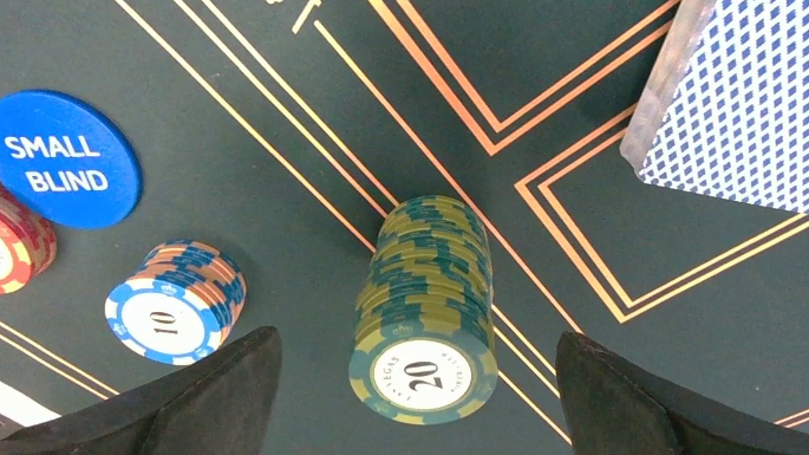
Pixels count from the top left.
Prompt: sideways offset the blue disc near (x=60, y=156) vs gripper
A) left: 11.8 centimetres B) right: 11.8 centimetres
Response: A)

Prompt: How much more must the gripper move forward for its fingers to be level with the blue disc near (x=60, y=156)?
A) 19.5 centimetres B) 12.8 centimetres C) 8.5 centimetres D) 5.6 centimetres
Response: D)

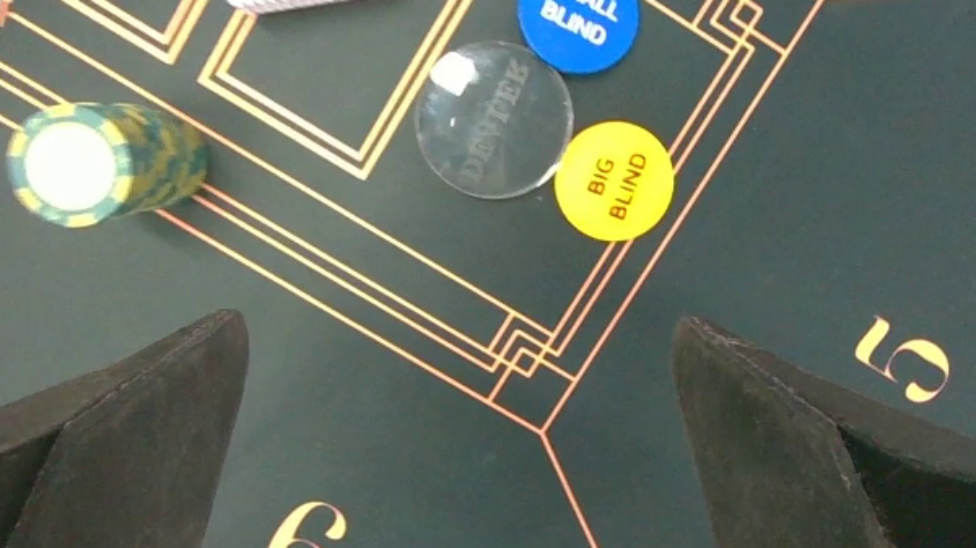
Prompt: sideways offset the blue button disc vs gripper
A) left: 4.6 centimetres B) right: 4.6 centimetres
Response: B)

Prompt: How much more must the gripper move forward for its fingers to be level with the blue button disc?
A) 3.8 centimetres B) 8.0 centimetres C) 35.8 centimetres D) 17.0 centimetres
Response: D)

